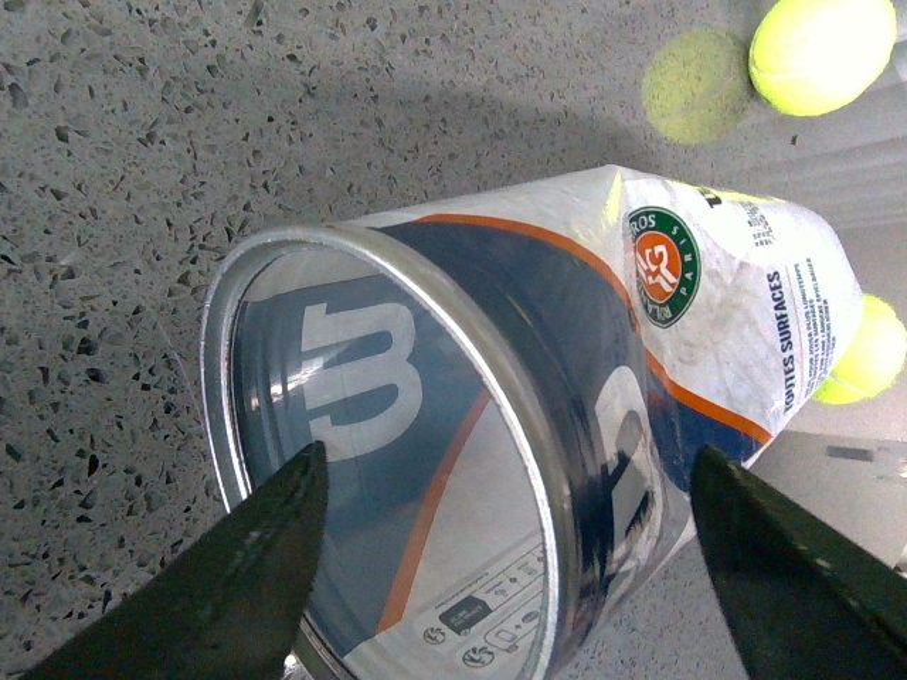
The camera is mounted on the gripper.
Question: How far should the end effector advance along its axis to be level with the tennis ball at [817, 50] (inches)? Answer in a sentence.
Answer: The remaining forward travel before the fingers are even with the tennis ball at [817, 50] is 9.8 inches.

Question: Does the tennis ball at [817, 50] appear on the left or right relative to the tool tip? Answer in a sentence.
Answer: The tennis ball at [817, 50] is positioned to the gripper's right.

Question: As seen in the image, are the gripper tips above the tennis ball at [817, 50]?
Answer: No.

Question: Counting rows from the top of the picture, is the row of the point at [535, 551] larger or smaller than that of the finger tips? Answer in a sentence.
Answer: The row number is larger for the point at [535, 551].

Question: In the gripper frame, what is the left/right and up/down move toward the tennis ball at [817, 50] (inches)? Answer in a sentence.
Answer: The alignment correction needed for the tennis ball at [817, 50] in the end effector's frame is 7.1 inches to the right and 2.3 inches up.

